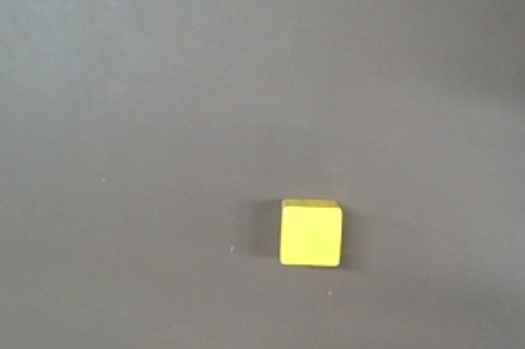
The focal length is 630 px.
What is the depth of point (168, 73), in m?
0.554
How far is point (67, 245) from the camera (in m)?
0.567
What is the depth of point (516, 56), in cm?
55.5
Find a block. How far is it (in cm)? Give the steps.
Pixel: (312, 221)
Edge pixels: (311, 200), (311, 265)
Size in the image = 265 - 200 = 65 px
Real size ≈ 5.4 cm
Depth = focal length * real size / size in the image = 630 * 5.4 / 65 = 52.3 cm
